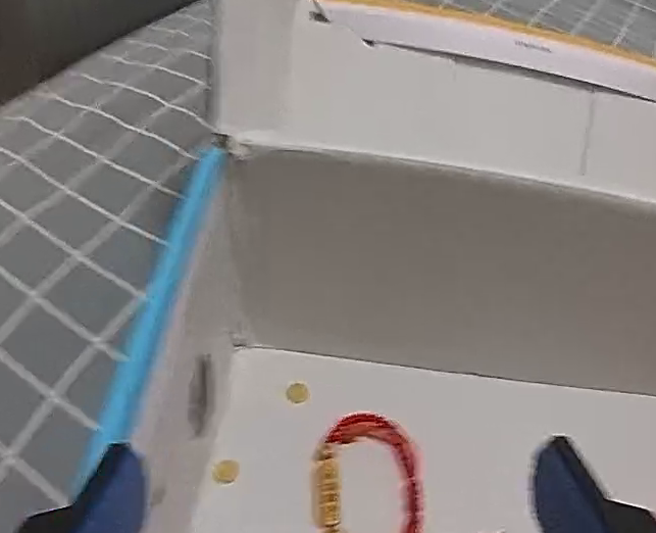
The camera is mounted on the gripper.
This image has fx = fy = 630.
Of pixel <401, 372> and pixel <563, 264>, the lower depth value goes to pixel <563, 264>.
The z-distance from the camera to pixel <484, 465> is 27.1 cm.
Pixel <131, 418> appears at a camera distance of 15.0 cm.
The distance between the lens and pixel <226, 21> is 22.3 cm.
